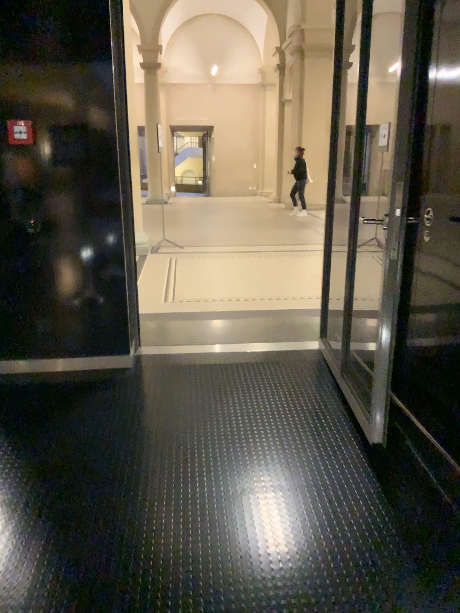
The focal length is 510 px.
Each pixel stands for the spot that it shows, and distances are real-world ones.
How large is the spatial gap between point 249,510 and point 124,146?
2.33 metres

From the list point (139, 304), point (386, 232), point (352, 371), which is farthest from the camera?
point (139, 304)

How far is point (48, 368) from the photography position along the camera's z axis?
10.6 ft

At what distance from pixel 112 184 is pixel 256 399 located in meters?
1.59

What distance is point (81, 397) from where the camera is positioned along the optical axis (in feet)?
9.86

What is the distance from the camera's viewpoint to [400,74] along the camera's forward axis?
1.97 meters

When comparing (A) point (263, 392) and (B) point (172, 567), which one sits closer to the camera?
(B) point (172, 567)

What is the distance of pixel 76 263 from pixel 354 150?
174cm

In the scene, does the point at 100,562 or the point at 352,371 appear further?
the point at 352,371

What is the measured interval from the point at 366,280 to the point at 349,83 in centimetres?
102

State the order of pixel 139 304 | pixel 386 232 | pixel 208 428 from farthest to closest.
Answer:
pixel 139 304 > pixel 208 428 > pixel 386 232

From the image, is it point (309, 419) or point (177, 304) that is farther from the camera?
point (177, 304)

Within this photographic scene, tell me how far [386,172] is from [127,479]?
5.68 ft

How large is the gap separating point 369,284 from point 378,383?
699mm

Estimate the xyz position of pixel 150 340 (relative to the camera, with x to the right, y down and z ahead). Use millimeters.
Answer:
(-594, 306, 3895)

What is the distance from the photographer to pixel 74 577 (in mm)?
1789

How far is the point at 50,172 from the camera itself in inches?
117

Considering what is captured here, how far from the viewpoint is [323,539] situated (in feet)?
6.41

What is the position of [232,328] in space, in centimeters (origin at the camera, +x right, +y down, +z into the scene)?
(3, 23, 418)

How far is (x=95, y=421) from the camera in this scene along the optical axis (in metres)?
2.75

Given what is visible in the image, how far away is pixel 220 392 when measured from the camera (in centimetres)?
306

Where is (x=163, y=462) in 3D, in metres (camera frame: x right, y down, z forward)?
(-0.31, 0.76, 2.41)

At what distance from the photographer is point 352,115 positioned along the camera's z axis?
262 centimetres
